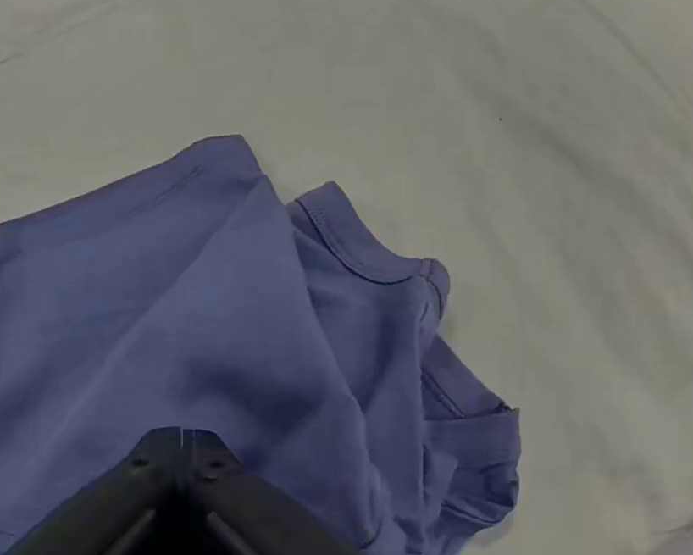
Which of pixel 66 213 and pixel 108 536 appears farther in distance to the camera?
pixel 66 213

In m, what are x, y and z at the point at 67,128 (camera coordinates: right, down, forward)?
(-0.147, -0.081, 0.219)

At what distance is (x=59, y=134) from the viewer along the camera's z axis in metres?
0.22

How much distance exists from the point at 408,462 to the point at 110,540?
0.12 meters

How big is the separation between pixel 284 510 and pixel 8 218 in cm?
20.7

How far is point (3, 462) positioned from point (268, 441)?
10.9 centimetres

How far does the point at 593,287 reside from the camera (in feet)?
0.67

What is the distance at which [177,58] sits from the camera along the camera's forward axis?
0.24 meters

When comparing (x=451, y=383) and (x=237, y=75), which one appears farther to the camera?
(x=237, y=75)

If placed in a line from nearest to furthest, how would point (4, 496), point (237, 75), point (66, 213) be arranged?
1. point (4, 496)
2. point (66, 213)
3. point (237, 75)

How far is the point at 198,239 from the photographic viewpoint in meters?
0.20

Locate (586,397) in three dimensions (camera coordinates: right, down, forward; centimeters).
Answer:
(10.2, 4.9, 18.6)

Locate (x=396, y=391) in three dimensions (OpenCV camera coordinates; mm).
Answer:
(19, 40, 173)

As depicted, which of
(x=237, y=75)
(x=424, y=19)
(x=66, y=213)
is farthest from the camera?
(x=424, y=19)

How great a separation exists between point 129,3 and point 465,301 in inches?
10.77

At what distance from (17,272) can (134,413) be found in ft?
0.29

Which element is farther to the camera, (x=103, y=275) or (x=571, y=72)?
(x=571, y=72)

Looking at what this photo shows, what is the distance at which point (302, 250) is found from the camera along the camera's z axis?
0.20m

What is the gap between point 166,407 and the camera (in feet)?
0.55

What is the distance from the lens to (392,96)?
0.24 meters

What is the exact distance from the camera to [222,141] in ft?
0.70

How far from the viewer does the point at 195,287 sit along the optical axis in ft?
0.60

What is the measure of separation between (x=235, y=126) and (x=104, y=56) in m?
0.11
